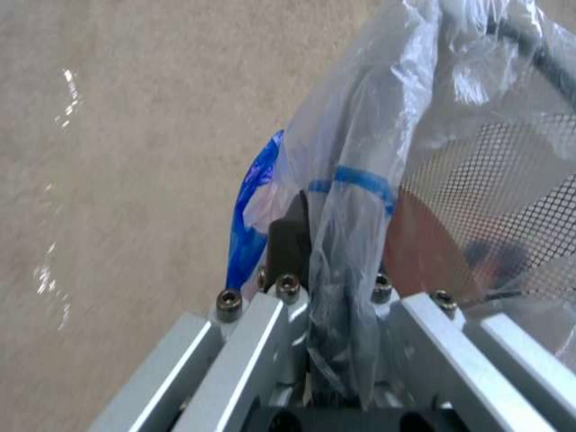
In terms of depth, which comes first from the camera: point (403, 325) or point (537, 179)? point (403, 325)
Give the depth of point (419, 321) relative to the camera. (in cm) approximately 7.8 cm
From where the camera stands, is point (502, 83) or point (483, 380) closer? point (483, 380)
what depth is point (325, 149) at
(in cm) approximately 11.0 cm
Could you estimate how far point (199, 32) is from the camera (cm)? approximately 57.6 cm
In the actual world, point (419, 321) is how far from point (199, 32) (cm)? approximately 61.5 cm
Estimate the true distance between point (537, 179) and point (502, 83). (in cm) approximately 6.7 cm
